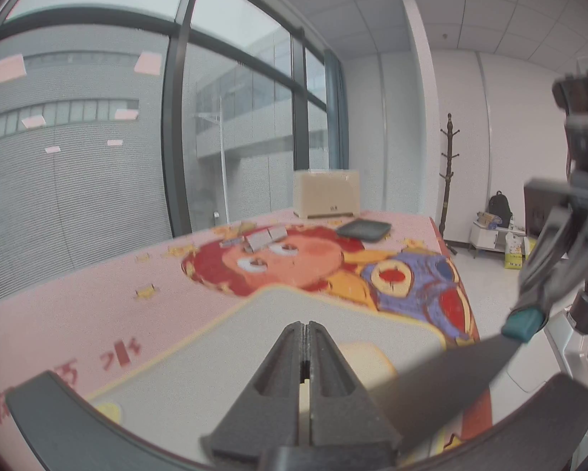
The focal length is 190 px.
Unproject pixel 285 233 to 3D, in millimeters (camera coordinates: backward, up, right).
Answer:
(-424, 4, -20)

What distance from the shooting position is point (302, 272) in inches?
10.44

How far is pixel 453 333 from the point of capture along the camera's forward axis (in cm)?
12.5

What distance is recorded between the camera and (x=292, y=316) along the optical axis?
0.17 metres

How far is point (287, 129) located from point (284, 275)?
197.2 cm

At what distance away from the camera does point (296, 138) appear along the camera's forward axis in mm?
1929

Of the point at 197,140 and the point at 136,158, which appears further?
the point at 197,140

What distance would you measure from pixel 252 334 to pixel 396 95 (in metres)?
3.17

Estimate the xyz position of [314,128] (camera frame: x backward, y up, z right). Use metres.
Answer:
(-2.257, 1.422, 0.275)

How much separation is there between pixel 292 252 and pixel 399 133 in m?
2.79

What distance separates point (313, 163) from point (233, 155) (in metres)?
1.26

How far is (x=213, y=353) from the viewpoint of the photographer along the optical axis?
5.06 inches

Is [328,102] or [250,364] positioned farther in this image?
[328,102]

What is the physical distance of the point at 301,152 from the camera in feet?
6.57

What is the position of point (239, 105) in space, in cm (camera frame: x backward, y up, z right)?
(-129.0, 105.9, -44.8)

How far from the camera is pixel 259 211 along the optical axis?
1665 millimetres

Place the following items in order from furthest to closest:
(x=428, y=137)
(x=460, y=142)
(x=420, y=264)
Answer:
(x=460, y=142) > (x=428, y=137) > (x=420, y=264)

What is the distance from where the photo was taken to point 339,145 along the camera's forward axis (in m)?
2.45

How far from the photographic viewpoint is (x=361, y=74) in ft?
7.14

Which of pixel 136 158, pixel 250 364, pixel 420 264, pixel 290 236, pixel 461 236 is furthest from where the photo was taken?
pixel 461 236

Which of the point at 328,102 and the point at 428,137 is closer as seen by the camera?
the point at 428,137

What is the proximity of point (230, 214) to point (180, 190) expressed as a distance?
492 mm

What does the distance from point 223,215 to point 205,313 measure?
1278 mm
